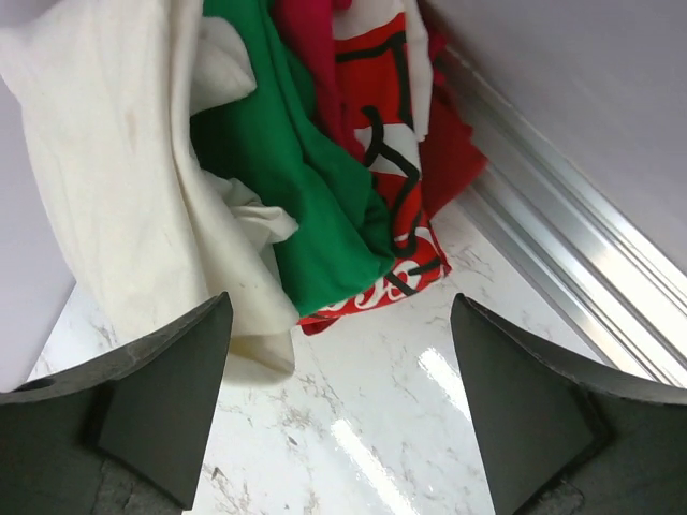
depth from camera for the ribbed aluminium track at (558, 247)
about 0.284 m

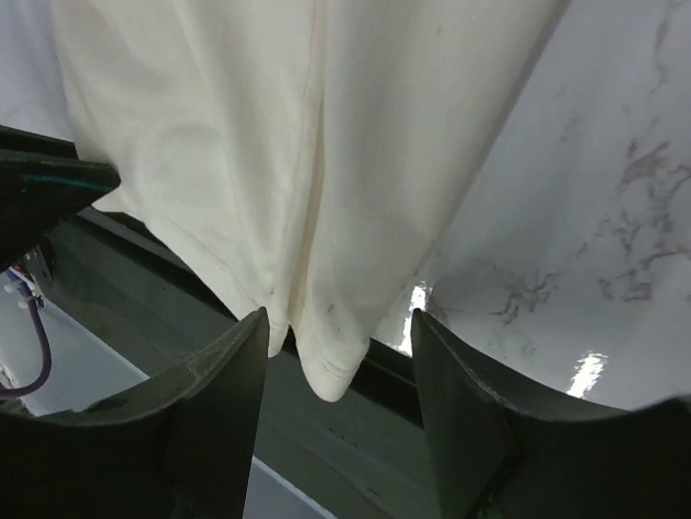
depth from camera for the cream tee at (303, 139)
about 0.135 m

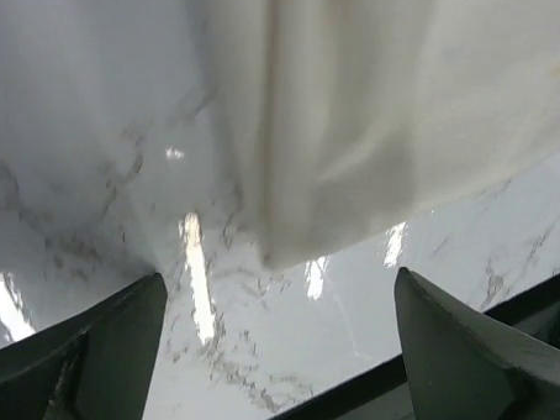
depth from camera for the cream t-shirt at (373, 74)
about 0.145 m

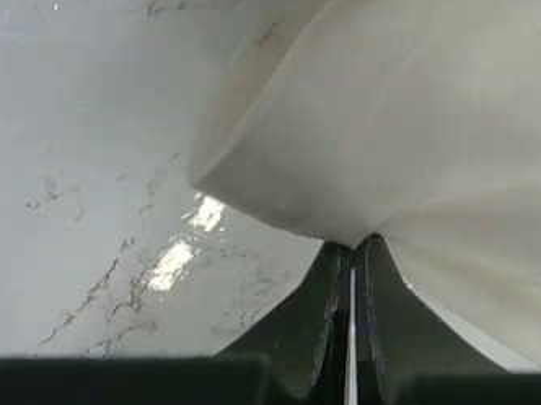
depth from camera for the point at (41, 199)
about 0.169 m

